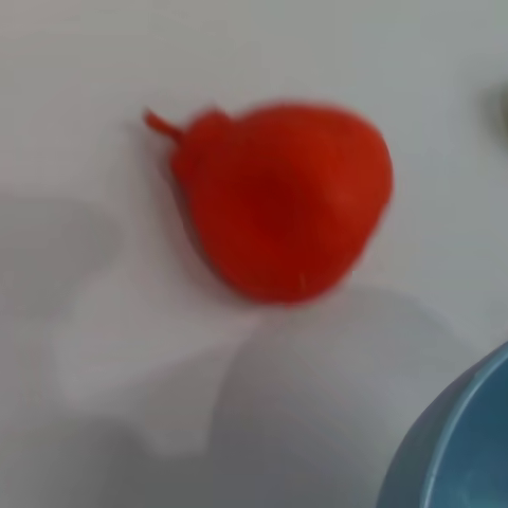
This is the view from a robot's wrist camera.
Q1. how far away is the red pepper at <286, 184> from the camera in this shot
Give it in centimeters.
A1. 23.0 cm

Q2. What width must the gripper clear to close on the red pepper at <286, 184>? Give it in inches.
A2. 3.1 in

